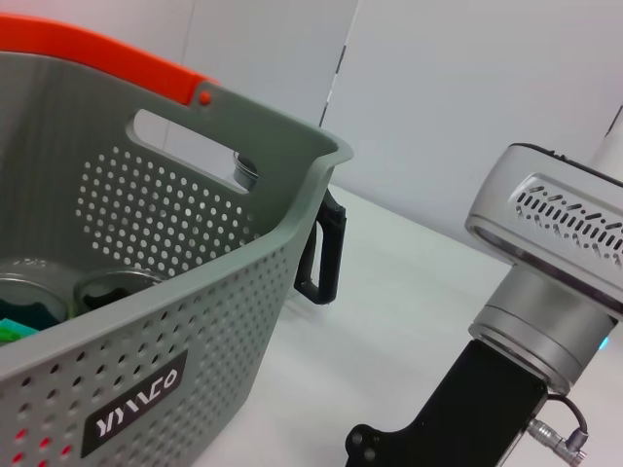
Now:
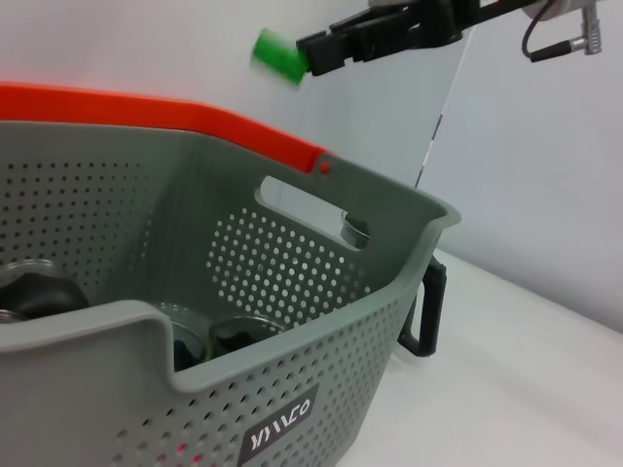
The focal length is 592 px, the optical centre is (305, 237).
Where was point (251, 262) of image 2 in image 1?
[127, 209]
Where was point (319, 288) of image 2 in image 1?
[205, 236]
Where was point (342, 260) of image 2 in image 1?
[228, 204]
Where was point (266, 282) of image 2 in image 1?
[146, 231]
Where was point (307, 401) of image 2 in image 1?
[172, 371]
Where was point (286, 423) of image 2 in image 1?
[146, 400]
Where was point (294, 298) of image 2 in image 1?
[178, 248]
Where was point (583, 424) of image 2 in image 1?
hidden
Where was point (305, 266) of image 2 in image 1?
[188, 212]
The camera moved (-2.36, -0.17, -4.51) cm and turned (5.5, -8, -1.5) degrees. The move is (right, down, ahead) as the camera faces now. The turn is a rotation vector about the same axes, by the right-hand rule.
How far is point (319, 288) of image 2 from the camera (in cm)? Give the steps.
In image 1: (205, 236)
Lens distortion: small
Without the rotation = (205, 236) rotated by (-5.5, 8, 1.5) degrees = (288, 291)
Disparity in x = 288 - 319 = -31 px
Pixels from centre = 288 - 305 = -17 px
Depth = (focal length * move right - pixels from centre * move ahead) / disparity = (592 * (-2.36) - (-17) * (-4.51)) / (-31) = (-1397.12 - 76.67) / (-31) = -1473.79 / (-31) = 47.5 cm
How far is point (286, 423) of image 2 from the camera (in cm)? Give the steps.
In image 1: (146, 400)
Lens distortion: small
Without the rotation = (146, 400) rotated by (-5.5, 8, 1.5) degrees = (224, 454)
Disparity in x = 224 - 286 = -62 px
Pixels from centre = 224 - 305 = -81 px
Depth = (focal length * move right - pixels from centre * move ahead) / disparity = (592 * (-2.36) - (-81) * (-4.51)) / (-62) = (-1397.12 - 365.31) / (-62) = -1762.43 / (-62) = 28.4 cm
